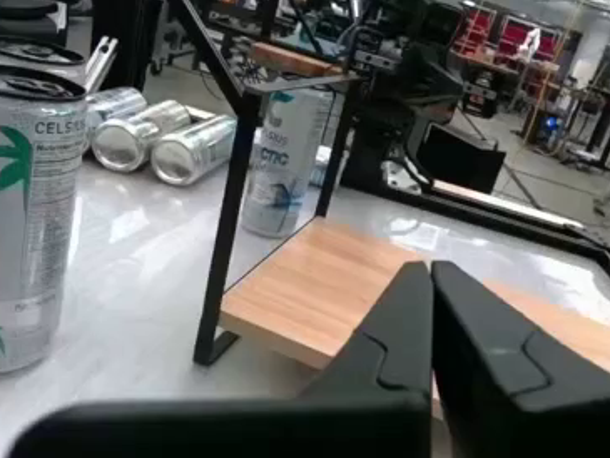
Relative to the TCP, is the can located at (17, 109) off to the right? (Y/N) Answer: N
